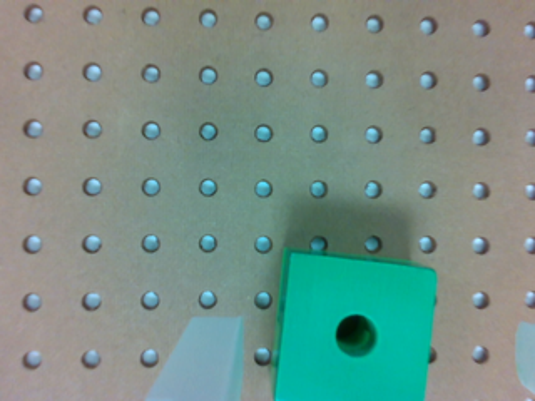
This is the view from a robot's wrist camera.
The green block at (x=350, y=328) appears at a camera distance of 23cm.
